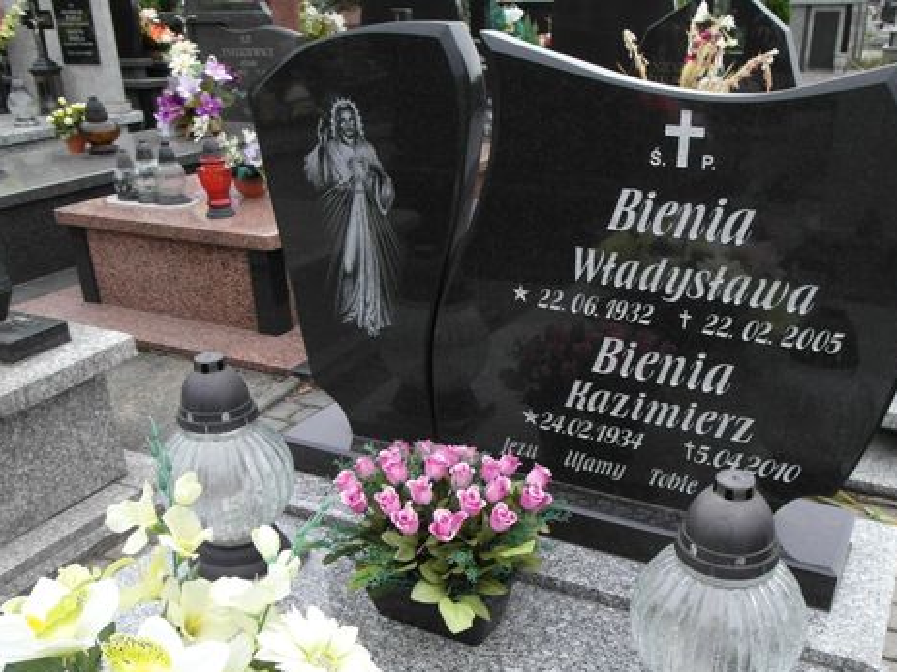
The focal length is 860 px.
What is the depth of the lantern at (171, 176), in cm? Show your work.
Edge pixels: (164, 140), (175, 205)
True size ≈ 28.6 cm
Apparent size = √((175 - 164)² + (205 - 140)²) = 66 px
Distance = focal length × true size / apparent size = 860 × 28.6 / 66 = 372.7 cm
